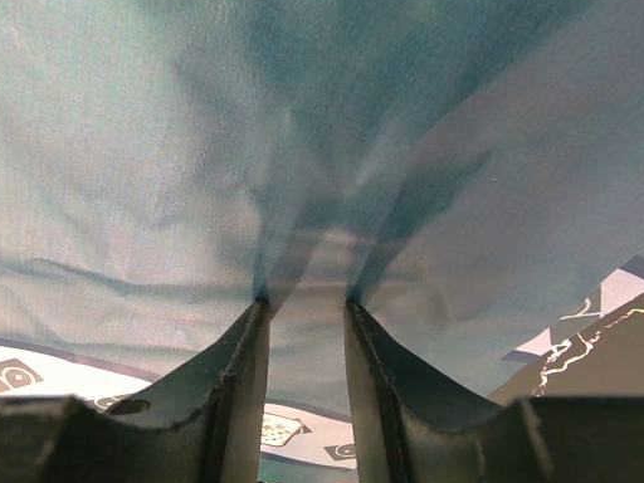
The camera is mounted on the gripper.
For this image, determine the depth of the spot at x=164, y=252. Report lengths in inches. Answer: 5.2 in
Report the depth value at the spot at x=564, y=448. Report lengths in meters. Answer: 0.032 m
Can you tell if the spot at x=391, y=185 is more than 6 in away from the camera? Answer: Nope
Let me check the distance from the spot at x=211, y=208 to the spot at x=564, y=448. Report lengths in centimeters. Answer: 10.1 cm
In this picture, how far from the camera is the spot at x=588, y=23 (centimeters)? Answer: 8.9 cm
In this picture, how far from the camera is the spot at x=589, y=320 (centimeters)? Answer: 15.3 cm
